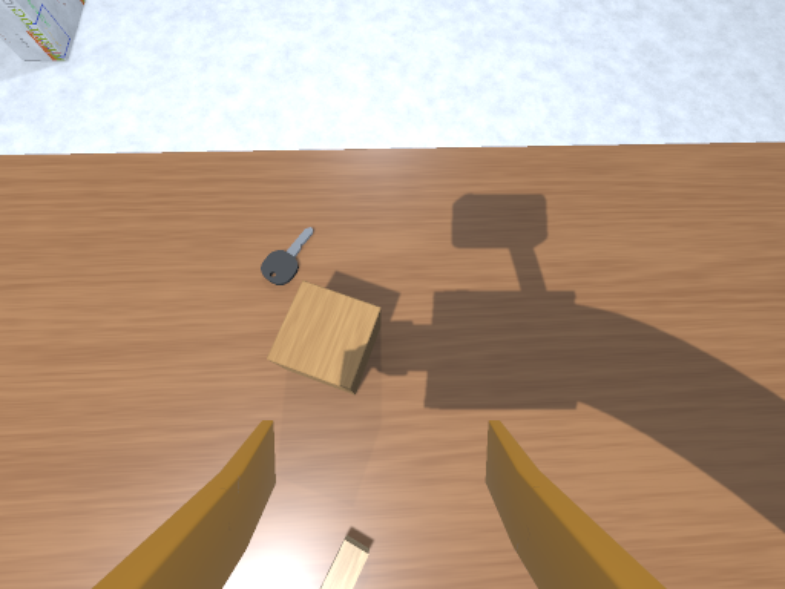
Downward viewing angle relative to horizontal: 72 deg
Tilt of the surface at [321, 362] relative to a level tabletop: 0 deg
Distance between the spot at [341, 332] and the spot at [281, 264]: 3 inches
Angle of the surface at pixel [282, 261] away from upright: 90 deg
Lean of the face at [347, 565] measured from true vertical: 90 deg
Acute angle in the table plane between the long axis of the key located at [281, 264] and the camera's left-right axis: 56 deg
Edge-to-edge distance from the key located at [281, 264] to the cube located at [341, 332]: 1 inch
